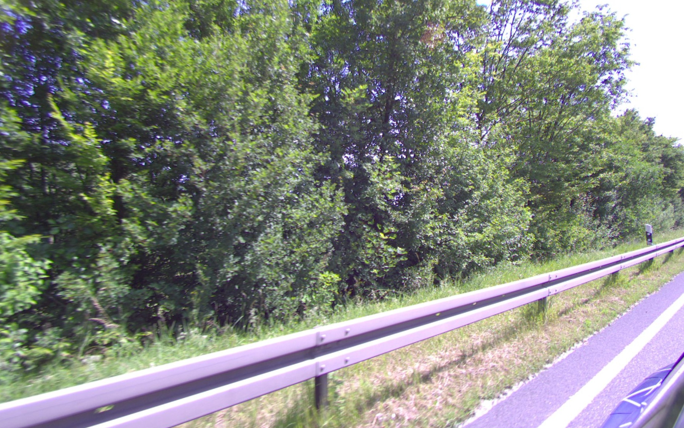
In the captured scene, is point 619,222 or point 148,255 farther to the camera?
point 619,222

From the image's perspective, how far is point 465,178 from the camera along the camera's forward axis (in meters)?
9.03

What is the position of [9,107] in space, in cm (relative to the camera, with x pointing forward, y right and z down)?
(437, -395, -121)

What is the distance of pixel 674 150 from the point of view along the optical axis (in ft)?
117

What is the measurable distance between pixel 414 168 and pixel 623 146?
66.6 feet

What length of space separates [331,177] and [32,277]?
5.01 meters

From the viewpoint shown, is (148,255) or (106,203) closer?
(106,203)

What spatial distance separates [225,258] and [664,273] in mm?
10789

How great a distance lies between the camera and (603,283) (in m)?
7.91

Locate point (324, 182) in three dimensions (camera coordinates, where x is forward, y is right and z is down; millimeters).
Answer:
(7510, -346, -597)

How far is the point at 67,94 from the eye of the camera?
4191 millimetres

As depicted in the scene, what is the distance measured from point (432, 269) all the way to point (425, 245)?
1.55 metres

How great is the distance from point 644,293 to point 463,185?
4603mm

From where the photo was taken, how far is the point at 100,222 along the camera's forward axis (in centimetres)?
457

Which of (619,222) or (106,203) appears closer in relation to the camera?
(106,203)

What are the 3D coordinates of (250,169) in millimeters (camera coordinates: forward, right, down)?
(5093, -1241, -575)

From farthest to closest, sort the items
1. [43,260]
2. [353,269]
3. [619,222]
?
[619,222] > [353,269] > [43,260]

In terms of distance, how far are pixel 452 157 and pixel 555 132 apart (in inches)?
399

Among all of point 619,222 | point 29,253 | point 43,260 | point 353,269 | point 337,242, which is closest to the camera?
point 29,253

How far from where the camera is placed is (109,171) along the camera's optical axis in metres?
5.11

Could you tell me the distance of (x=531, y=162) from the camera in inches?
575

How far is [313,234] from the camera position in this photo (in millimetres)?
6392

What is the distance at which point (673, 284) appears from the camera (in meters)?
8.50
